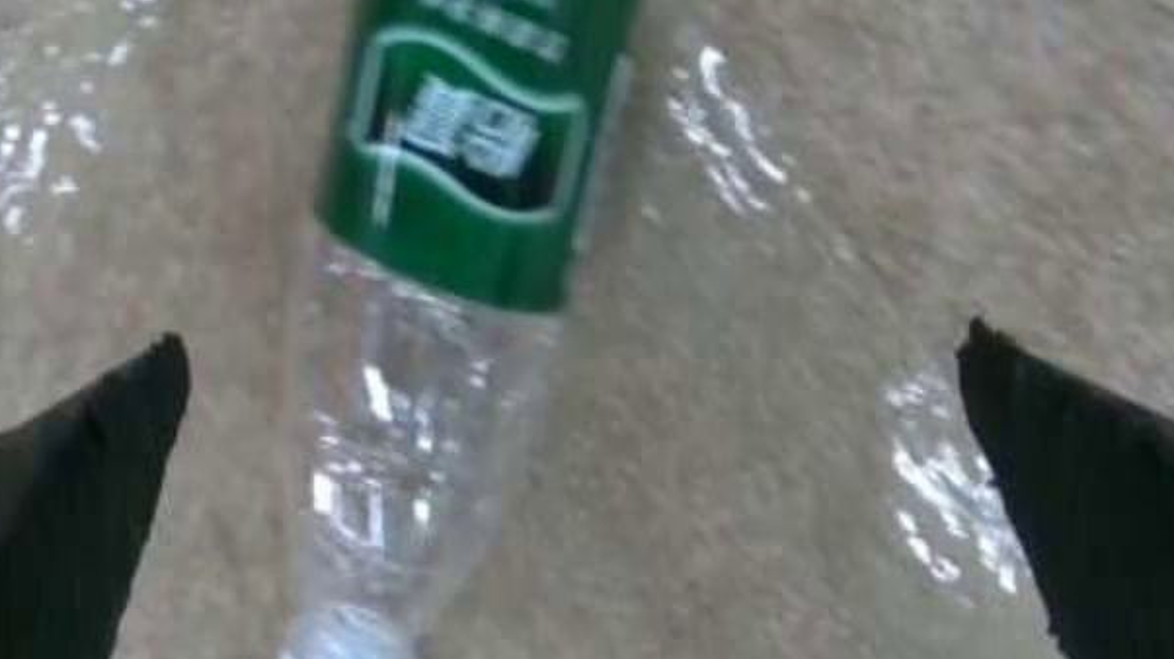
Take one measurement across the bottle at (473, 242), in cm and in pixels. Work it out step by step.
Actual size ≈ 5.5 cm
Edges: (314, 220), (573, 257)
Apparent size = √((573 − 314)² + (257 − 220)²) = 262 px
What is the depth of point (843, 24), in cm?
21.6
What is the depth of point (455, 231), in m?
0.189
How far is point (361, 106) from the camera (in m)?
0.190
